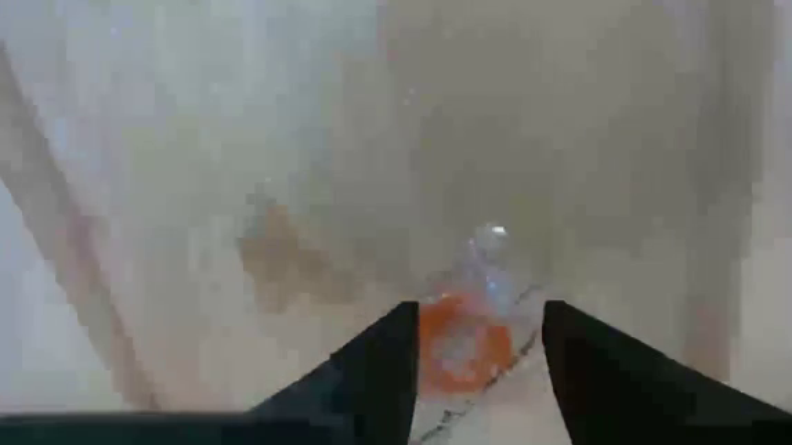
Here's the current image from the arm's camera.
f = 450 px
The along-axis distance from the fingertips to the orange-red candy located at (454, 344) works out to 0.011 m.
